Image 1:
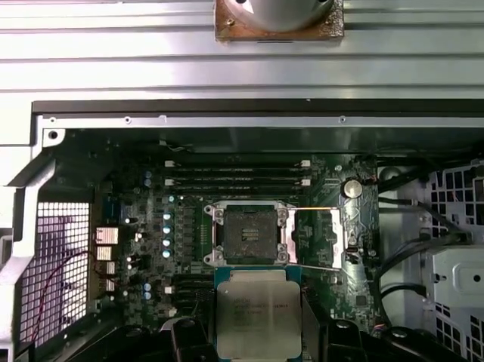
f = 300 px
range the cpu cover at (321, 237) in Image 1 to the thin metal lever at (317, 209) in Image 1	3.2 centimetres
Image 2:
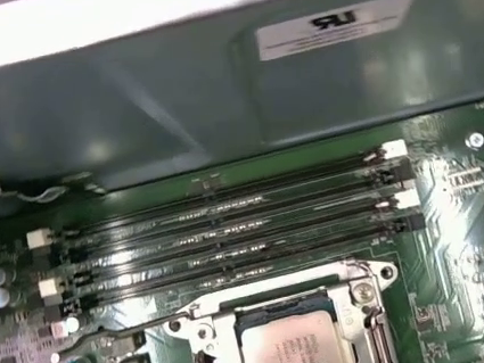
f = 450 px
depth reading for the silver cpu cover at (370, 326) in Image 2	18.2 centimetres
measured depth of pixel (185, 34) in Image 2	7.9 centimetres
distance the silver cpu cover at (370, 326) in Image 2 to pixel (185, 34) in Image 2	14.8 centimetres
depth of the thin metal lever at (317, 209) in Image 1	33.4 centimetres
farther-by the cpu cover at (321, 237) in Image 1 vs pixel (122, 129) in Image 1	13.3 centimetres
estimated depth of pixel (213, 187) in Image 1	33.7 centimetres
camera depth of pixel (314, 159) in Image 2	19.4 centimetres
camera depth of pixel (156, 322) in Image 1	32.8 centimetres
